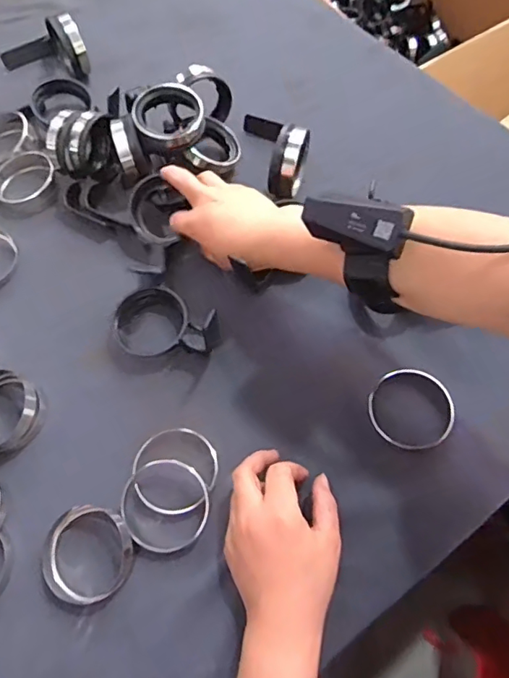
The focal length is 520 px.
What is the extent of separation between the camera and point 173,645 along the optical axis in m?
0.383

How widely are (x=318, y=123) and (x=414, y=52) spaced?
69.2 centimetres

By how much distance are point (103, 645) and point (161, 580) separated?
0.065 metres

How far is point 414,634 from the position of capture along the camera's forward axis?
0.750 metres

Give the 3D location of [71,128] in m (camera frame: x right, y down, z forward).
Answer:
(-0.195, -0.225, 0.551)

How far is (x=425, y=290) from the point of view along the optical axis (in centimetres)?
36.1

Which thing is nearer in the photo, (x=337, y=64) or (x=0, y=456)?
(x=0, y=456)

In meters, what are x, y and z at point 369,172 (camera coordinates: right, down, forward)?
(0.142, -0.206, 0.638)

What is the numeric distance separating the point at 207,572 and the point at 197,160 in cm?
40.3

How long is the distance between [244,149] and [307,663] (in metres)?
0.525

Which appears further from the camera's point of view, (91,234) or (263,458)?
(91,234)

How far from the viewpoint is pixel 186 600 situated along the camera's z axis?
394 millimetres

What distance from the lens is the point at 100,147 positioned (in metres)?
0.594

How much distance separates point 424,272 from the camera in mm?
354

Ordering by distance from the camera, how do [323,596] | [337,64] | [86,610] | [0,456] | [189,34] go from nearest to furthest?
[323,596], [86,610], [0,456], [337,64], [189,34]

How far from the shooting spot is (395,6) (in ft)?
3.937

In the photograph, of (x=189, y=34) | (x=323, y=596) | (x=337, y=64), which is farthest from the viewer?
(x=189, y=34)

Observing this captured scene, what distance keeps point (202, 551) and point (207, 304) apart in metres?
0.229

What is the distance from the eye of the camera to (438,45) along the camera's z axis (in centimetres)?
113.6

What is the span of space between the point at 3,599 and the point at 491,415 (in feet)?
1.405

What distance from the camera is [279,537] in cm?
36.2

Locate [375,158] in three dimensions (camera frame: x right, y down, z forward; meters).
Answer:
(0.149, -0.222, 0.635)

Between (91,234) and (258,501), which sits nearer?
(258,501)
